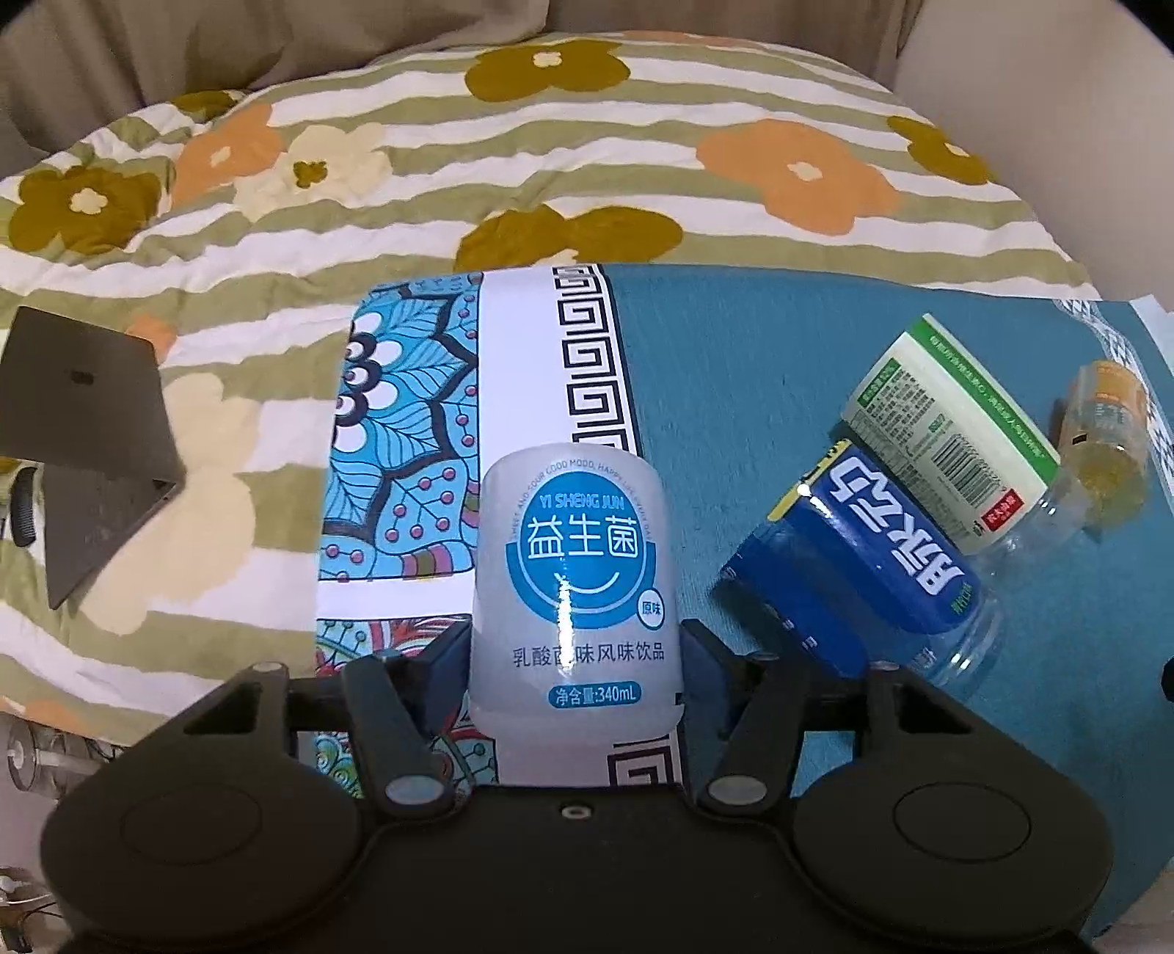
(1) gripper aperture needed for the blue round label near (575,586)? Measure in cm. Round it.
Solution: 4 cm
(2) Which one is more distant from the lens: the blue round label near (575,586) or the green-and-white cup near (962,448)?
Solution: the green-and-white cup
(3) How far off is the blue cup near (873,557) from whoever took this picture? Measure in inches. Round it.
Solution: 5 in
